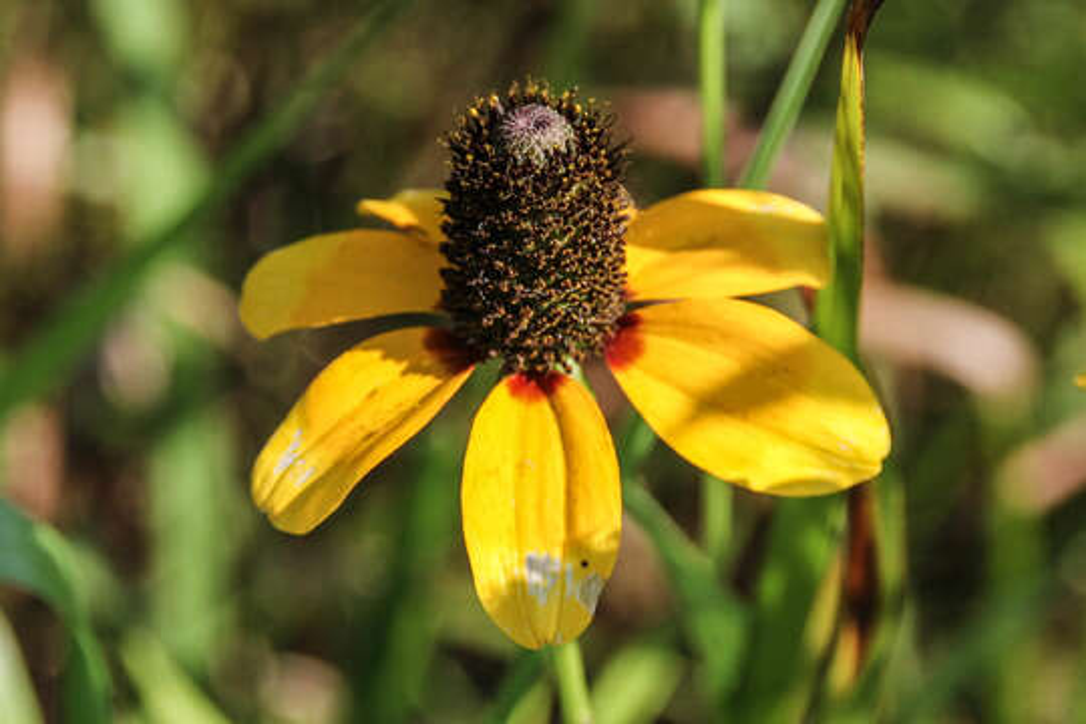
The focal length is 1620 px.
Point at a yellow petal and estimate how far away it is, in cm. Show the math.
Position in the image: (751, 397)
Edge pixels: (618, 334), (881, 459)
Size in the image = √((881 − 618)² + (459 − 334)²) = 291 px
Real size ≈ 2.1 cm
Distance from the camera = focal length × real size ÷ size in the image = 1620 × 2.1 ÷ 291 = 11.7 cm
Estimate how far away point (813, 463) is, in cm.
11.4
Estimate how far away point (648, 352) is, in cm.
12.4
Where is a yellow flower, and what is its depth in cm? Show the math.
Position in the image: (556, 310)
Edge pixels: (242, 316), (869, 389)
Size in the image = √((869 − 242)² + (389 − 316)²) = 631 px
Real size ≈ 4.8 cm
Distance from the camera = focal length × real size ÷ size in the image = 1620 × 4.8 ÷ 631 = 12.3 cm
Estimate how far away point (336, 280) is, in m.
0.131
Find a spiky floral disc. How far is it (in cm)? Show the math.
Position in the image: (533, 230)
Edge pixels: (533, 83), (535, 373)
Size in the image = √((535 − 533)² + (373 − 83)²) = 290 px
Real size ≈ 2.3 cm
Distance from the camera = focal length × real size ÷ size in the image = 1620 × 2.3 ÷ 290 = 12.8 cm
